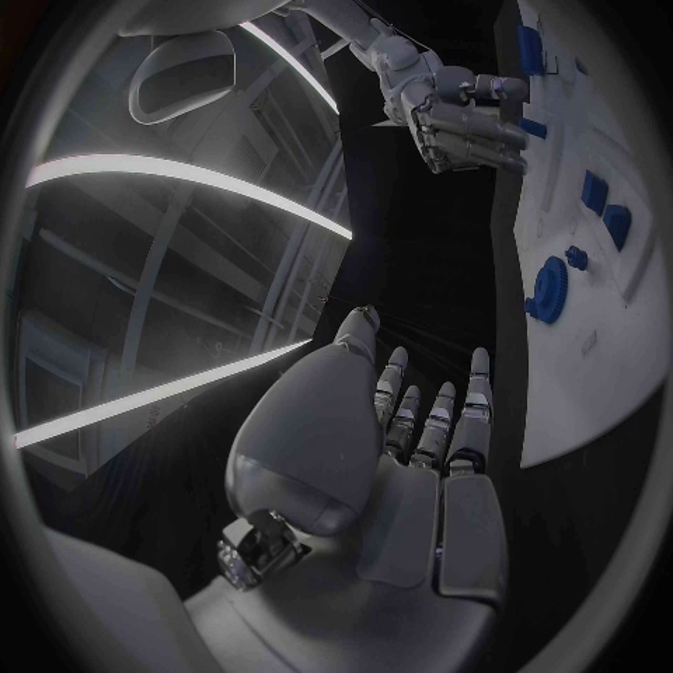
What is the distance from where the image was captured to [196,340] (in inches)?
74.97

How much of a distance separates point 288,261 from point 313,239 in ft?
1.75

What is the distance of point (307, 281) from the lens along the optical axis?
300.5cm

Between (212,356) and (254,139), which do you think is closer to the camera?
(254,139)

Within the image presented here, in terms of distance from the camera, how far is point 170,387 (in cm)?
109.3

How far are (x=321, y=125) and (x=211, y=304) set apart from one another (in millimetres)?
2506

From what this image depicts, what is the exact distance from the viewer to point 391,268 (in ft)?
4.80

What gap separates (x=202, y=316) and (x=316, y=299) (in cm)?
187.5

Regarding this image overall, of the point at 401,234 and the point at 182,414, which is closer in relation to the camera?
the point at 182,414

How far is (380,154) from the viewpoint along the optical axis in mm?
1096

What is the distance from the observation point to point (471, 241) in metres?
1.12

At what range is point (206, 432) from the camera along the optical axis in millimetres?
672

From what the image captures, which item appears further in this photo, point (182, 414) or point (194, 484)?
point (182, 414)

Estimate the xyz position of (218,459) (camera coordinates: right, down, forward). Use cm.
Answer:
(-46.9, 37.7, 59.8)

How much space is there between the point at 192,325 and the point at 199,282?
0.41 m

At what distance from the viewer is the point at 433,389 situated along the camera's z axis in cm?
92.5

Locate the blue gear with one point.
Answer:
[550, 290]

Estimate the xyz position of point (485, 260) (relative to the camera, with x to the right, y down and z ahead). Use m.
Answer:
(1.049, -0.447, 1.076)
